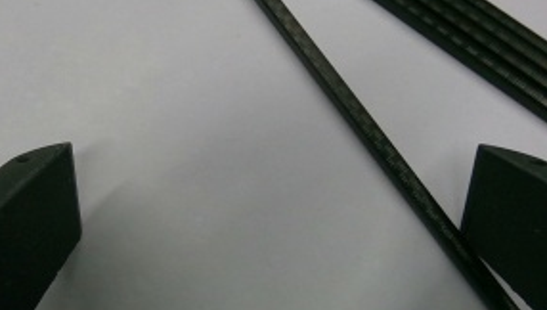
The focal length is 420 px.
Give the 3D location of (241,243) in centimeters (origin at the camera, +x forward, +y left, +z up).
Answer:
(9.8, 0.8, -2.1)

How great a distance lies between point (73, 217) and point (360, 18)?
0.315ft

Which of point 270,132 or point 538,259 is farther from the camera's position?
point 270,132

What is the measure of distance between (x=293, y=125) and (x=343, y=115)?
0.045 feet

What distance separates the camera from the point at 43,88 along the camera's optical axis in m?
0.108

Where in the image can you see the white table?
(20, 25)

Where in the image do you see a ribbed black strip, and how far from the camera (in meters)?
(498,46), 0.122 meters

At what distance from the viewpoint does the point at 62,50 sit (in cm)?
11.3

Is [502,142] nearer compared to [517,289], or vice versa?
[517,289]

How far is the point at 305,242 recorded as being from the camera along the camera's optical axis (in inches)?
3.93

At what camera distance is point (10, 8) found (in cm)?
11.7

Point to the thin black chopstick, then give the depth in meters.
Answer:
(326,83), 0.116 meters

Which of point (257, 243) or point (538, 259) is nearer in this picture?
point (538, 259)

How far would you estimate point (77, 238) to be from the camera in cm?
9.2

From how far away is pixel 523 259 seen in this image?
7.9cm

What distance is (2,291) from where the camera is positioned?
2.31 inches

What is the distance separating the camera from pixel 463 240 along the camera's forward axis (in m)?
0.097

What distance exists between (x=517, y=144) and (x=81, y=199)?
113mm

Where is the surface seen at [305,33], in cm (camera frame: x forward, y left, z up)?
(12.1, -0.9, 3.5)

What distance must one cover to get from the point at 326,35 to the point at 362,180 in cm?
4.5
